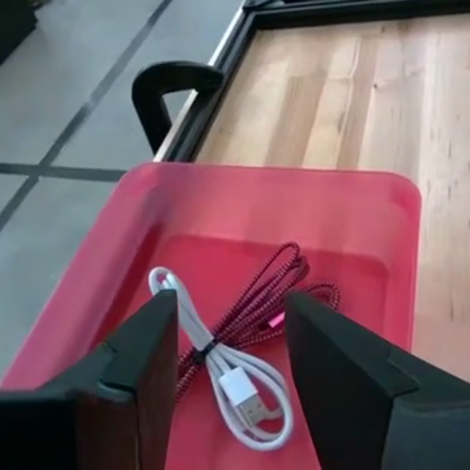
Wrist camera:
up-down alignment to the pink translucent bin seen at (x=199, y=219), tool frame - 3.9cm down
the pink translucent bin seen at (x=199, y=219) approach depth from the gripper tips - 20.4cm
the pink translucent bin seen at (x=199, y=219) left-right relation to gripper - Left
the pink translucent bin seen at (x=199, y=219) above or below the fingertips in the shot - Above
